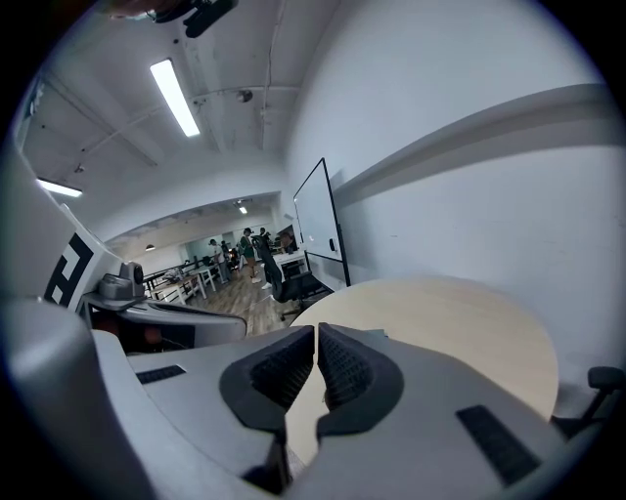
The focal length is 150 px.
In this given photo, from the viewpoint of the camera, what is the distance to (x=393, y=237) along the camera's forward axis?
1148 millimetres

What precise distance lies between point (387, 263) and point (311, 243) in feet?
3.663

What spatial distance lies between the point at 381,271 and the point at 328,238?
0.636 metres

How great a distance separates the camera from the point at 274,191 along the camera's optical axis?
10.716 ft

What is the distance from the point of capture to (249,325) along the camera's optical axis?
2.053 m

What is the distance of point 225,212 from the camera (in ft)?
15.585

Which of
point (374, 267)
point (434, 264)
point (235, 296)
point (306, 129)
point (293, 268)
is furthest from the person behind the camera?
point (235, 296)

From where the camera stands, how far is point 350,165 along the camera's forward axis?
119.5 centimetres

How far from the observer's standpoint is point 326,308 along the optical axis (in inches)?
30.15

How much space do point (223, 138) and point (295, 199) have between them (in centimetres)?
229.9

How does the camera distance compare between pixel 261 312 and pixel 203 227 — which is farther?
pixel 203 227

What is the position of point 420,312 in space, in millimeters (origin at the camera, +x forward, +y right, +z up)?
(512, 435, -260)

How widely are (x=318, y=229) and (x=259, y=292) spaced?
2561mm

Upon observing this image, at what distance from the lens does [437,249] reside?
2.617 feet

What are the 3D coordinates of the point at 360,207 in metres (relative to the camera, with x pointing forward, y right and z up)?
(1.465, 0.467, 0.449)

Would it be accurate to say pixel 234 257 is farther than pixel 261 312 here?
Yes

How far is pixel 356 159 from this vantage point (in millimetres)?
1100

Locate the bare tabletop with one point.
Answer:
(461, 316)
